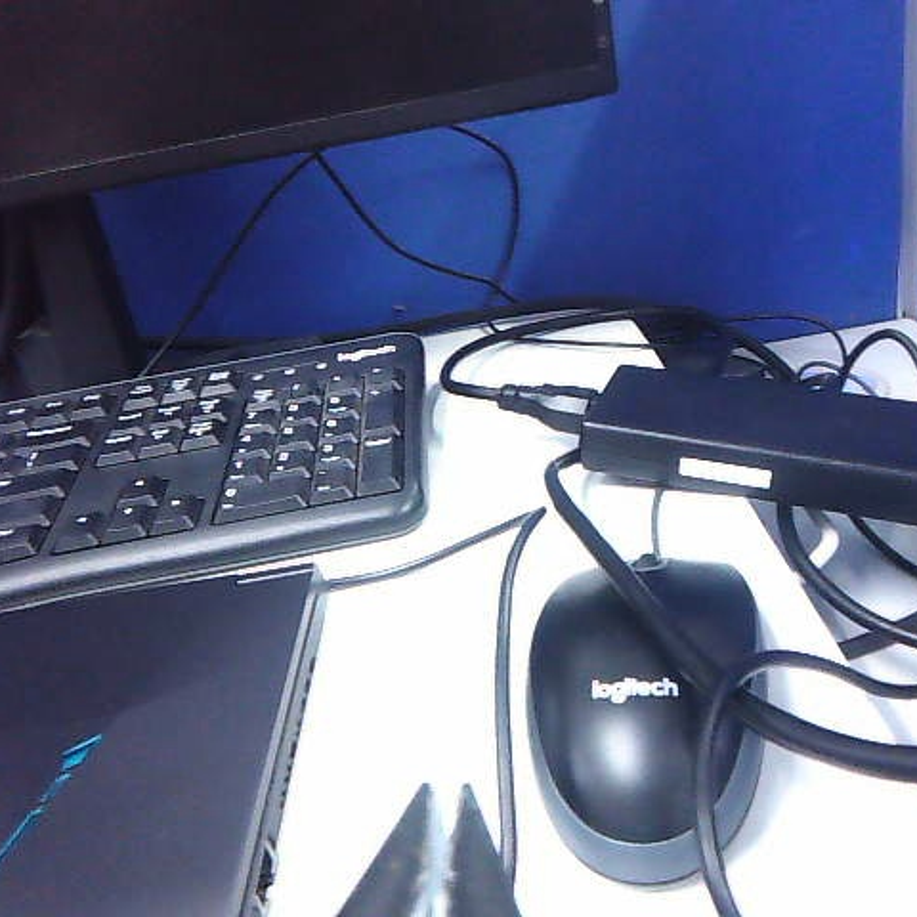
**Question:** Does the logo at column 618, row 692 lie closer than 20 cm to the tips of the claw?
**Answer:** yes

**Question:** How much approach distance remains between the fingertips and the keyboard at column 222, row 467, in centimeters?
**Answer:** approximately 25.3 cm

**Question:** Is the target, the keyboard at column 222, row 467, left or right of where the fingers are?
**Answer:** left

